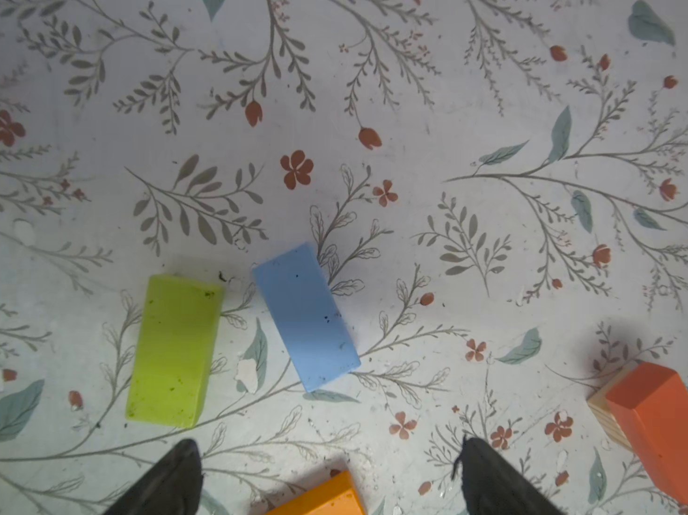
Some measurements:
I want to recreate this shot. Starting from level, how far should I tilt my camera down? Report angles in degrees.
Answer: around 82°
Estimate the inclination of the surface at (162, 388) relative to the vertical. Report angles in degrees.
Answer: around 90°
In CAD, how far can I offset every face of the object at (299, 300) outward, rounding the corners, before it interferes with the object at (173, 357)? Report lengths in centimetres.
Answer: around 1.4 cm
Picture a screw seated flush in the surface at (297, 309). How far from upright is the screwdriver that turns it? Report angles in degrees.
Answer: around 2°
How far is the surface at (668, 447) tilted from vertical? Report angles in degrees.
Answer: around 87°
